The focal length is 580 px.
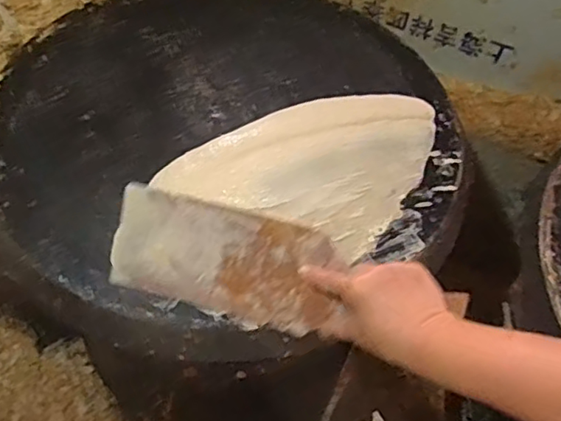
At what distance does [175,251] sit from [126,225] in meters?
0.06

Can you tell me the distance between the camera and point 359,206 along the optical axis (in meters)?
0.67

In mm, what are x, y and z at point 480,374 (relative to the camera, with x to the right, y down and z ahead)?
(146, 120, 430)

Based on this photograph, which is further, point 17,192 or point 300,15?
point 300,15

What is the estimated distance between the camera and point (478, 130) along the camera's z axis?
1128 mm

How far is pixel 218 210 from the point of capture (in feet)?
1.89

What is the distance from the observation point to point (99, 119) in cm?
69.1

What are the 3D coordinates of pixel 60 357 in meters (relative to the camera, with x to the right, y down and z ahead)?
(-0.453, 0.302, 1.166)

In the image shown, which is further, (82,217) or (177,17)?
(177,17)

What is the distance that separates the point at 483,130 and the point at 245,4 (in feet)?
1.76

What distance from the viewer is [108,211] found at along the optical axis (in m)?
0.63

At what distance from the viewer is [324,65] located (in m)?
0.79

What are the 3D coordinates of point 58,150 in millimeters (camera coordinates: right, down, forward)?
(-265, -72, 677)

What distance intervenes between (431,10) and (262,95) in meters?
0.47

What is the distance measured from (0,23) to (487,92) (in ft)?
2.89

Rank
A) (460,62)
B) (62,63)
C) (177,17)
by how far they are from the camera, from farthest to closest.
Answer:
(460,62), (177,17), (62,63)

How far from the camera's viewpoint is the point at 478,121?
3.677ft

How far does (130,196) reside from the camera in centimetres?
58.4

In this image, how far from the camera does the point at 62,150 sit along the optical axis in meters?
0.68

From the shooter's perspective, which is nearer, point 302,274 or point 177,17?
point 302,274

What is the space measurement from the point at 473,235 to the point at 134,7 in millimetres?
744

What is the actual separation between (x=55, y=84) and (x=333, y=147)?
36.7cm

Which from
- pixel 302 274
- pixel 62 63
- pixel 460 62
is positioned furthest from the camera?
pixel 460 62
